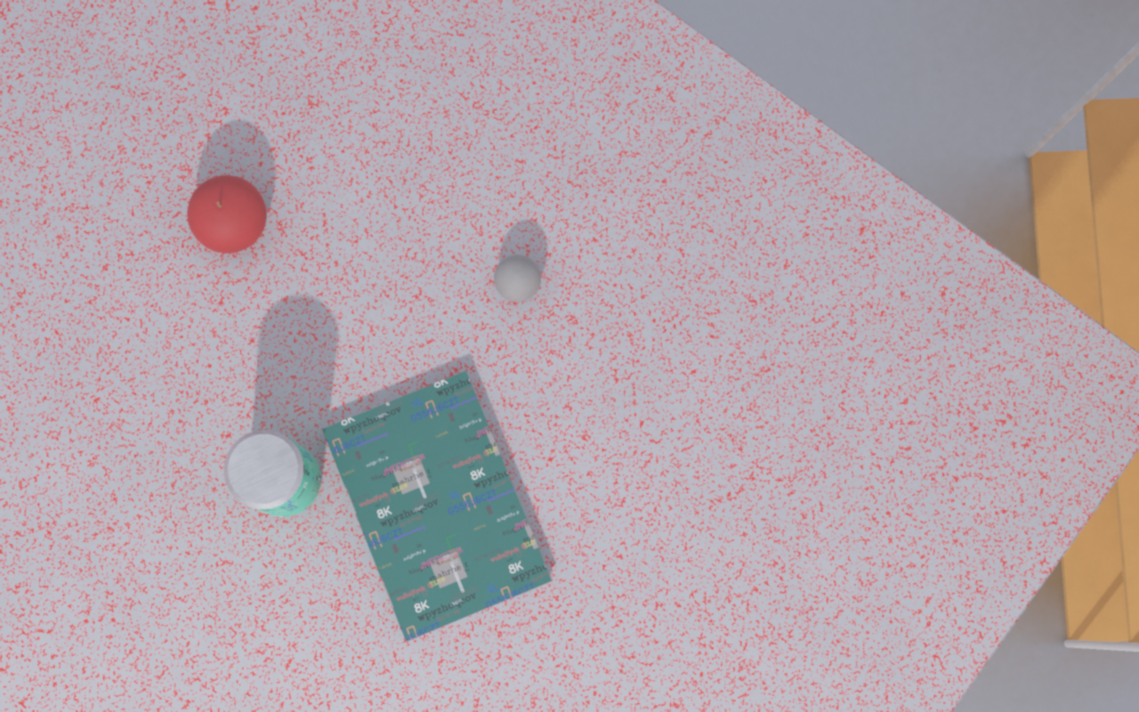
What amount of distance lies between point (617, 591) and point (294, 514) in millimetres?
295

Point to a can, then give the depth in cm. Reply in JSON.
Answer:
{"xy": [272, 473], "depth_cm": 145.1}

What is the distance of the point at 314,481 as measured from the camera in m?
1.53

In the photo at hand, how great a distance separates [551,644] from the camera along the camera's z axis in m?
1.55

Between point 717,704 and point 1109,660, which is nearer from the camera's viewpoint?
point 717,704

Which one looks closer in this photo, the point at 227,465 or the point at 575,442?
the point at 227,465

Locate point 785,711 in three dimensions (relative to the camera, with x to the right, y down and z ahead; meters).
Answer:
(0.190, 0.313, 1.547)

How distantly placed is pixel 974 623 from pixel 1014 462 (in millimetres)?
149

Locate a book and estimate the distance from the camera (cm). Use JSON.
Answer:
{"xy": [436, 505], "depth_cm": 155.4}

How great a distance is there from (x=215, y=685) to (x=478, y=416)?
33.1 cm

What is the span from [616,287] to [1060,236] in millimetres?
1179

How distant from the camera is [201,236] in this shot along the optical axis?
1553 millimetres

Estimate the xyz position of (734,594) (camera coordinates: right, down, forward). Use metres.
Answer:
(0.147, 0.212, 1.561)

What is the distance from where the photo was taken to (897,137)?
8.507 ft

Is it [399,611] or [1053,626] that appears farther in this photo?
[1053,626]

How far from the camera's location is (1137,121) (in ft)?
7.59

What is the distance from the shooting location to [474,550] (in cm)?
154.8

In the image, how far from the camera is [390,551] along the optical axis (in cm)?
154.7

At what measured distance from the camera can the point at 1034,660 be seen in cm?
248.3
